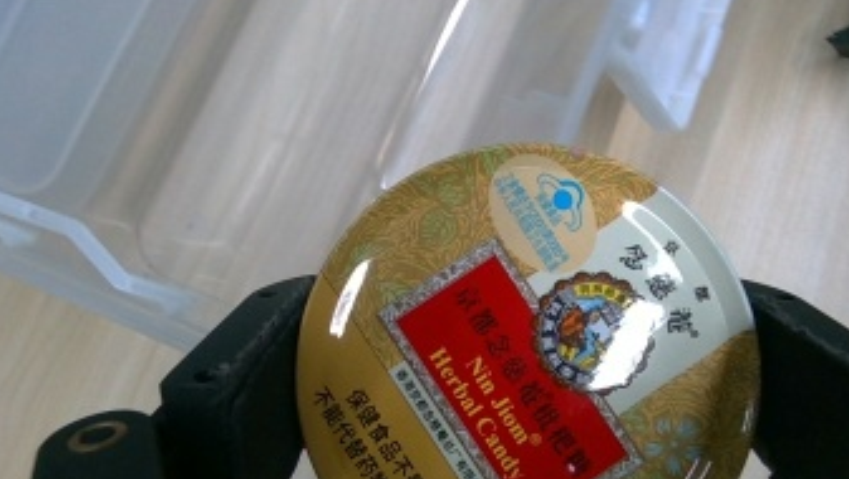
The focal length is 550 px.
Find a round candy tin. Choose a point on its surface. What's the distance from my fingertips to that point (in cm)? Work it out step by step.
Where the fingertips would meet: at (515, 311), depth ≈ 11.4 cm
Round candy tin: at (530, 344), depth ≈ 7.7 cm
Ahead = object depth − fingertip depth = 7.7 − 11.4 = -3.7 cm
Right of the fingertips ≈ -0.1 cm
Down from the fingertips ≈ 0.2 cm
Distance = √(ahead² + right² + down²) = √((-3.7)² + (-0.1)² + 0.2²) = 3.7 cm
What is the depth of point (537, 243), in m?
0.078
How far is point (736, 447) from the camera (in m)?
0.078
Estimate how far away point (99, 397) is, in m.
0.246
